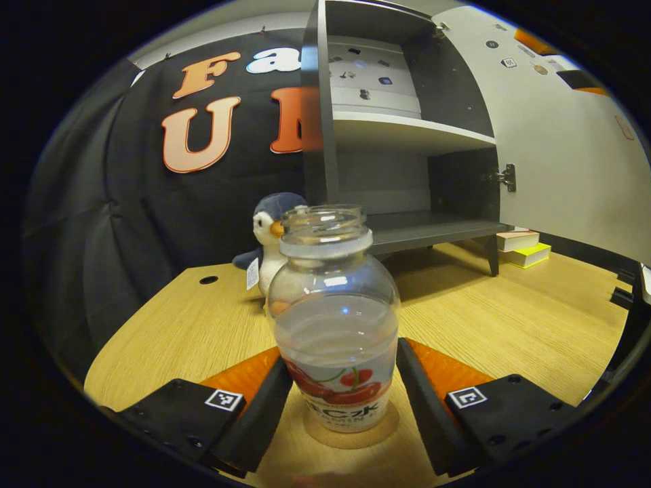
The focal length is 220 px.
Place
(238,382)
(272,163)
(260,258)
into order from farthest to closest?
(272,163), (260,258), (238,382)

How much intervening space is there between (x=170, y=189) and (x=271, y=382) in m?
0.77

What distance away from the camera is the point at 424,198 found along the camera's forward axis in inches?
21.88

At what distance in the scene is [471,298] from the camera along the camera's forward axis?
0.31 meters

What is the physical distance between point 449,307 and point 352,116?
0.36 metres

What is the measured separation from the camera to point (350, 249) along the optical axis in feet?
0.29

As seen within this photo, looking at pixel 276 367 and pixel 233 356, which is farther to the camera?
pixel 233 356

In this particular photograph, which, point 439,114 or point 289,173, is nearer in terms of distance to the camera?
point 439,114

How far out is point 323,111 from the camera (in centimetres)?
22.8

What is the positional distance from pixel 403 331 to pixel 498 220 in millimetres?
312

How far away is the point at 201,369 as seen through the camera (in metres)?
0.21

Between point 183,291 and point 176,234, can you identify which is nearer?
point 183,291

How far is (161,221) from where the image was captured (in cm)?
60.5

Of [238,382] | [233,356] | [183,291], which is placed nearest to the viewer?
[238,382]

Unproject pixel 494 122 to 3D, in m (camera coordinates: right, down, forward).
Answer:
(0.324, -0.281, 0.264)

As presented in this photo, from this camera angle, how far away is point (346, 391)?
0.09m

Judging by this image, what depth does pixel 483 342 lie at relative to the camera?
20.3 cm

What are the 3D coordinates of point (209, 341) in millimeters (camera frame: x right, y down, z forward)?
(-191, 175, 279)

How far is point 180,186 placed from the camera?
590 millimetres

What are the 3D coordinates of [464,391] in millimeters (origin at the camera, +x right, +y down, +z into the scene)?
(58, 73, 58)

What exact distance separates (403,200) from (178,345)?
62.7cm

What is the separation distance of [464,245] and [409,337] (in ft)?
1.59

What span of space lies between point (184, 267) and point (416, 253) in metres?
0.78
